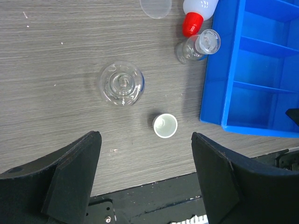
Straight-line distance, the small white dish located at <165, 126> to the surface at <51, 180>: 284 mm.
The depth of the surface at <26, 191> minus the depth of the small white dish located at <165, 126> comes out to -291 mm.
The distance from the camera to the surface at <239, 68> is 404 mm.
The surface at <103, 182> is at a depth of 353 mm.
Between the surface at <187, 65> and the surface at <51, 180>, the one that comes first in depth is the surface at <51, 180>.
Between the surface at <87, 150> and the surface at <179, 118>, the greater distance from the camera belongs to the surface at <179, 118>.
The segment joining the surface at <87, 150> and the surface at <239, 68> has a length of 394 mm.
